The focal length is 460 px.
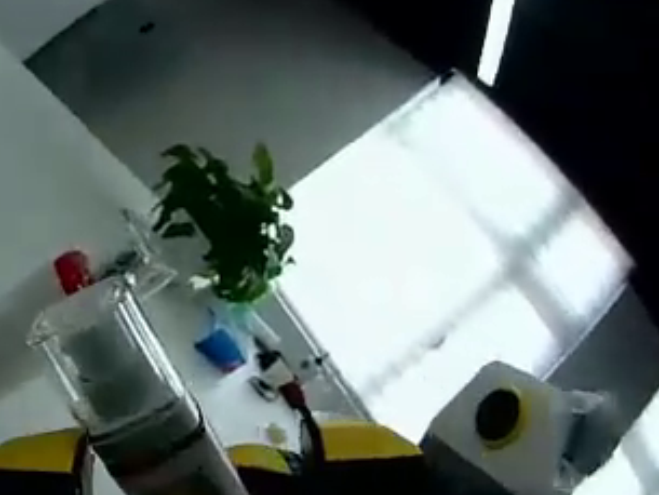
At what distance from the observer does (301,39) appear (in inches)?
117.28

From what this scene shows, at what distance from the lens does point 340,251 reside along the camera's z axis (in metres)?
2.593

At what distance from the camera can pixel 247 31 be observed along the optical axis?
118.60 inches

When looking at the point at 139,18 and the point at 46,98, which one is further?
the point at 139,18

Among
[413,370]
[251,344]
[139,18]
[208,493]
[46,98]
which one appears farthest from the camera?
[139,18]

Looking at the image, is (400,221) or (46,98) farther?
(400,221)

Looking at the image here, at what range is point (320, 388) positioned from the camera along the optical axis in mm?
1598

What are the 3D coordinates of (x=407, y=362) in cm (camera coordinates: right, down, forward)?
(43.9, 60.6, 239.7)

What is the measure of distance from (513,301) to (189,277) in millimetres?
2031

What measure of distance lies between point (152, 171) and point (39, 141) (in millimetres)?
2101

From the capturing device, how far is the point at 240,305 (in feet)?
3.714

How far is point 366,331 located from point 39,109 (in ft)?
6.530

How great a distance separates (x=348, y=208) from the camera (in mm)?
2663

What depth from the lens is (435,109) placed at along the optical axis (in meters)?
2.822

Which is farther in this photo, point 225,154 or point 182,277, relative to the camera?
point 225,154

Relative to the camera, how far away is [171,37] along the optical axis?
3.005m

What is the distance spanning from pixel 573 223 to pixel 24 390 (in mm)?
2880

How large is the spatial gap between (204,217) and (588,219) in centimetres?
250.4

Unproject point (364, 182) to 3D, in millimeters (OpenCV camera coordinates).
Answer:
(211, -376, 2703)

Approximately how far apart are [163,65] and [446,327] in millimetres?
2541

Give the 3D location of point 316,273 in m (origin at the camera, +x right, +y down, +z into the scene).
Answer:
(-0.071, 0.143, 2.564)

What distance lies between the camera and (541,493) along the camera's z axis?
151 mm

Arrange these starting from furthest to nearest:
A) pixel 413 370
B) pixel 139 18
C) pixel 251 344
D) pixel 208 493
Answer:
1. pixel 139 18
2. pixel 413 370
3. pixel 251 344
4. pixel 208 493
